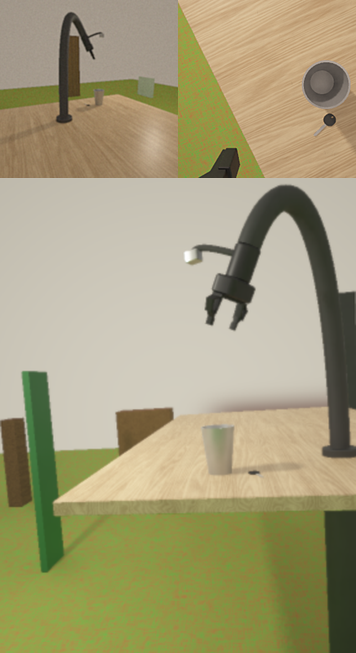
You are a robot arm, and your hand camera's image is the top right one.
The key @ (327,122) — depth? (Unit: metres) 0.457 metres
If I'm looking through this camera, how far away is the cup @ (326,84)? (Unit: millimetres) 451 millimetres
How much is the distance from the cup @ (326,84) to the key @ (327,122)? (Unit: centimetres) 7.7 centimetres
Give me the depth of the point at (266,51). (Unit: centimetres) 47.2 centimetres
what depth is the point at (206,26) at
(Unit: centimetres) 49.0 centimetres
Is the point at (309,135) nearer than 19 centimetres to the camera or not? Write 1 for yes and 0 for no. 0
